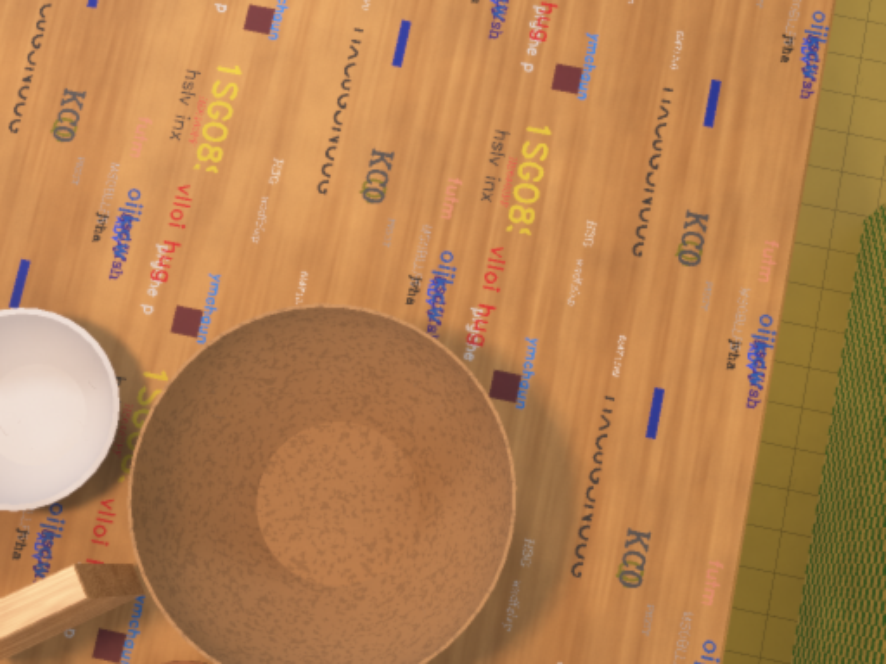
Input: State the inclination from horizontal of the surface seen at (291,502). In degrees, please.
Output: 0
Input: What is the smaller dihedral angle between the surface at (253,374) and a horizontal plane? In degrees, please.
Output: 62
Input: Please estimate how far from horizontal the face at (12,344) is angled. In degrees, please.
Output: 50
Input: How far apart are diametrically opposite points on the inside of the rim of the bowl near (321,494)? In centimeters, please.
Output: 17.5
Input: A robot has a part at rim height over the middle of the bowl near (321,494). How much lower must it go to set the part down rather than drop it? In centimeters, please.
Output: 8.8
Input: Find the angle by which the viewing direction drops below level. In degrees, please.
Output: 81
